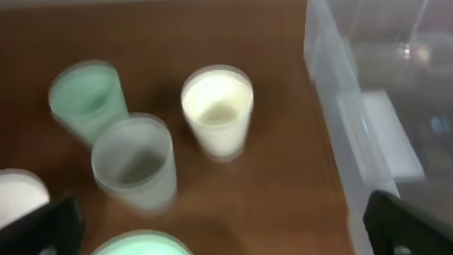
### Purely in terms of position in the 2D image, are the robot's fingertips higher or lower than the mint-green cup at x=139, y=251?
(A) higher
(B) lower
(A)

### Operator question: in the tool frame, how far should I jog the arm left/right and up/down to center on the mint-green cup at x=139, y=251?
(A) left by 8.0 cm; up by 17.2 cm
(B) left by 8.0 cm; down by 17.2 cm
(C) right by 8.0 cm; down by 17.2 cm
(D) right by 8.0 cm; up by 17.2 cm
(B)

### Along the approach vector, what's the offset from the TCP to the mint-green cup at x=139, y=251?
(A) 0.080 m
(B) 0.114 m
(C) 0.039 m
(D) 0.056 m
(B)

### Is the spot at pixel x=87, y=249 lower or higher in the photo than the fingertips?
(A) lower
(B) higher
(A)

